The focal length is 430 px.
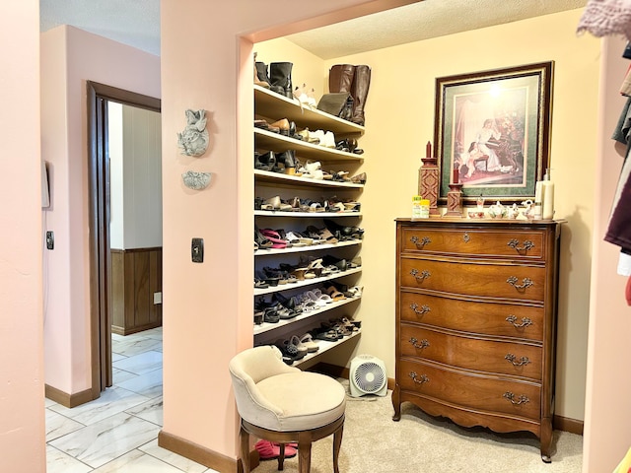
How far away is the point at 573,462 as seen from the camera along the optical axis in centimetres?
236

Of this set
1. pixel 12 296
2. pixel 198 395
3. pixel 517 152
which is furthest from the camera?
pixel 517 152

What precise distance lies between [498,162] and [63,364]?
129 inches

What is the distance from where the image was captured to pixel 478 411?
2.47 m

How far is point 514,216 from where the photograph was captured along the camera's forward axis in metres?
2.69

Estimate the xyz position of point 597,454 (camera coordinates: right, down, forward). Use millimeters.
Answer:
(906, 701, 1368)

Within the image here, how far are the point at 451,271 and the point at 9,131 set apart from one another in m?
2.21

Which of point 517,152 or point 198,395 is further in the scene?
point 517,152

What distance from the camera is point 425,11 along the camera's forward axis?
8.64 ft

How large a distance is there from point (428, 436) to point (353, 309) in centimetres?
114

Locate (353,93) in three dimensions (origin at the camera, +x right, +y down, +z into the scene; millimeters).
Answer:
(294, -1112, 3305)

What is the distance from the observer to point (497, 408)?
2430 mm

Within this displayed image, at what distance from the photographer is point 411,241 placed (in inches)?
106

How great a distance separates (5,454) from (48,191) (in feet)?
7.37

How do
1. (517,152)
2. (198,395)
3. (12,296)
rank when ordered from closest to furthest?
1. (12,296)
2. (198,395)
3. (517,152)

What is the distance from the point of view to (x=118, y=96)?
3.13 metres

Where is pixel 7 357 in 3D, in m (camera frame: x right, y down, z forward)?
(-0.83, 0.33, 1.15)

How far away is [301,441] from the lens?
1.77 metres

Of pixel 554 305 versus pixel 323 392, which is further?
pixel 554 305

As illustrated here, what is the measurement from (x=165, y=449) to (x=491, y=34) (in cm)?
328

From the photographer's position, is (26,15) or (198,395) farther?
(198,395)

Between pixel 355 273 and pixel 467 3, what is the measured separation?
2.00 meters

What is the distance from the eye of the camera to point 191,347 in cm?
229
